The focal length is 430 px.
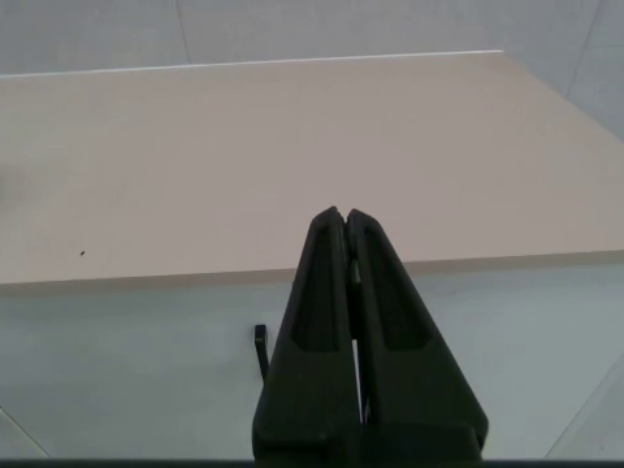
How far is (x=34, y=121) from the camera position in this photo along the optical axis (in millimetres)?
616

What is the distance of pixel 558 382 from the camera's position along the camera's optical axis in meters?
0.539

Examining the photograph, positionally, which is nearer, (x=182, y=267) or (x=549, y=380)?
(x=182, y=267)

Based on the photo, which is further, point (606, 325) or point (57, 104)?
point (57, 104)

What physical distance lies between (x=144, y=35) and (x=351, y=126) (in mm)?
524

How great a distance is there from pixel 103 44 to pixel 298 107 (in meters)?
0.485

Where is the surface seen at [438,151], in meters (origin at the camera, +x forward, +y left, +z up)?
(0.519, -0.155, 0.101)

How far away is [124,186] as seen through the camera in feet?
1.563

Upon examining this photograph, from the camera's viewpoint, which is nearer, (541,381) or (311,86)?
(541,381)

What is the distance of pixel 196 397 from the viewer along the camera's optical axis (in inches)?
21.66

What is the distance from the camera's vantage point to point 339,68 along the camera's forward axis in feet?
2.435

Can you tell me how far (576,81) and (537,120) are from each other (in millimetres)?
525

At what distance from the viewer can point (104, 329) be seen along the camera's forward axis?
1.516 ft

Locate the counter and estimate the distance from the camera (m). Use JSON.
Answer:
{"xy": [226, 156], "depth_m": 0.520}

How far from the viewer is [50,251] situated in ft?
1.318

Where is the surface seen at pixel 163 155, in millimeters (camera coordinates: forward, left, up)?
(526, 184, 97)

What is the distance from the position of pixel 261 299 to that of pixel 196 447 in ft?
1.088

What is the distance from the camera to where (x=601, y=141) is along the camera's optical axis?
1.754ft
